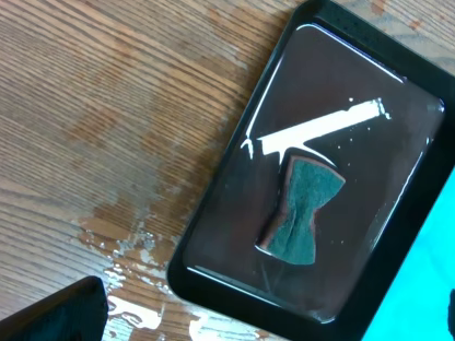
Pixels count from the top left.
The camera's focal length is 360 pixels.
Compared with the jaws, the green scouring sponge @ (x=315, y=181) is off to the right.
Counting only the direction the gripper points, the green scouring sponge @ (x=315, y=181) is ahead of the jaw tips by 8 in.
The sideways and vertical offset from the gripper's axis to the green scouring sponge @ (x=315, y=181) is 1 in to the right and 3 in down.
